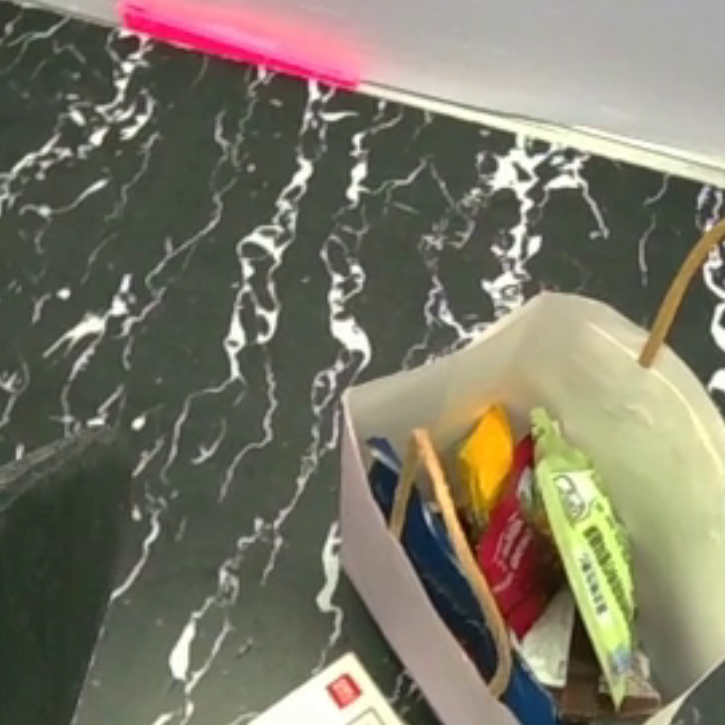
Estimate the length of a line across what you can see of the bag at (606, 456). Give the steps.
Real span: about 14.6 cm
Edge pixels: (529, 302), (713, 670)
Span in pixels = sqrt((713 - 529)^2 + (670 - 302)^2) = 411 px
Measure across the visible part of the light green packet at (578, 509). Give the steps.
Real span: about 10.2 cm
Edge pixels: (544, 411), (633, 662)
Span in pixels = sqrt((633 - 544)^2 + (662 - 411)^2) = 266 px
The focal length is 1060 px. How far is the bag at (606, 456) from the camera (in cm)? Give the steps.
Depth = focal length * real span / span in pixels = 1060 * 14.6 / 411 = 37.7 cm
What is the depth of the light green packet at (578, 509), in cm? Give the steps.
Depth = focal length * real span / span in pixels = 1060 * 10.2 / 266 = 40.6 cm
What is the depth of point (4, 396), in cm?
54.4
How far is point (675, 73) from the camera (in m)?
0.66
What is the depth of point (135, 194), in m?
0.62
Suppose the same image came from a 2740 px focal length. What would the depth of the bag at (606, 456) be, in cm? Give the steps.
Depth = focal length * real span / span in pixels = 2740 * 14.6 / 411 = 97.3 cm
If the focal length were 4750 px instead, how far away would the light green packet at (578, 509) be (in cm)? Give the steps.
Depth = focal length * real span / span in pixels = 4750 * 10.2 / 266 = 182.1 cm
